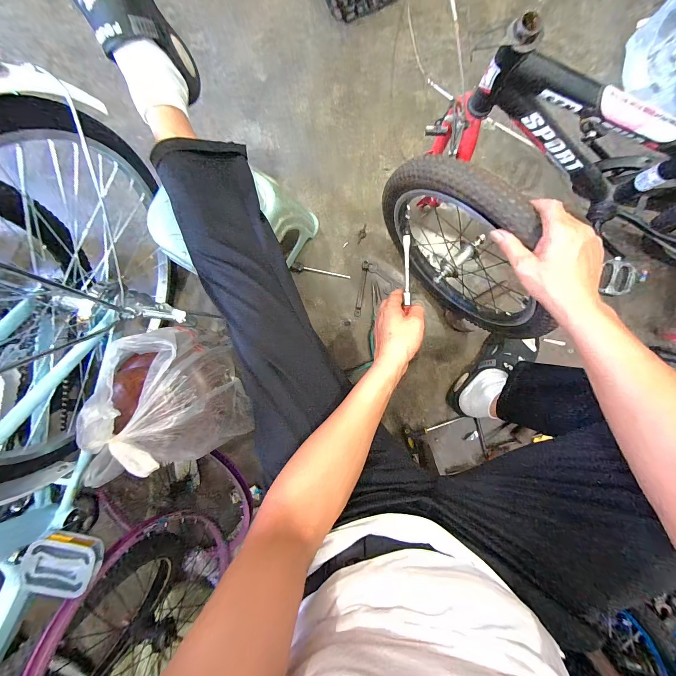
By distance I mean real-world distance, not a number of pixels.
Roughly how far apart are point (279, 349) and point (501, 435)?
0.65 m

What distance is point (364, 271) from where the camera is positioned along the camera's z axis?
764 mm

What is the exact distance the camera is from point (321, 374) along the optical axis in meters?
0.47

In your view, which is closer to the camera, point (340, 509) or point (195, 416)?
point (340, 509)

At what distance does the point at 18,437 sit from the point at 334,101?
930 millimetres

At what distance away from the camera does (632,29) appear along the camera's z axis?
2.272 ft

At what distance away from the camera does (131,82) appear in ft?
1.54

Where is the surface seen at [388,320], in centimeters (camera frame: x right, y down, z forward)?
(7.4, -2.5, 43.1)

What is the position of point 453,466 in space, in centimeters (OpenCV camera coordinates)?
(30.7, 34.0, 78.8)

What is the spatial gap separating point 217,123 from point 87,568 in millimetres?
937

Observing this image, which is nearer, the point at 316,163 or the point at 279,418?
the point at 279,418

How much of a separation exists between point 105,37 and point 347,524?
0.76 m

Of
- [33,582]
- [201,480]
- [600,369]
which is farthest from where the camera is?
[201,480]

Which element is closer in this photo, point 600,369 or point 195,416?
point 600,369

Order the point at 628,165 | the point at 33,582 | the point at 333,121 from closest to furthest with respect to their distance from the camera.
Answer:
the point at 33,582 → the point at 628,165 → the point at 333,121

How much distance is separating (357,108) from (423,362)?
2.161ft

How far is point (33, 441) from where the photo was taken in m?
0.49

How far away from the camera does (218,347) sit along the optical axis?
604mm

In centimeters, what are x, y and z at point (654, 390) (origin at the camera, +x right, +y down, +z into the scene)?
(29.0, 4.8, 27.2)

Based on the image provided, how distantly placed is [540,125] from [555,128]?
0.04 metres

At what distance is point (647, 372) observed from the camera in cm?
28.0

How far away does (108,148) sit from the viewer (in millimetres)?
466

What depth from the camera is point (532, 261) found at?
35.0cm
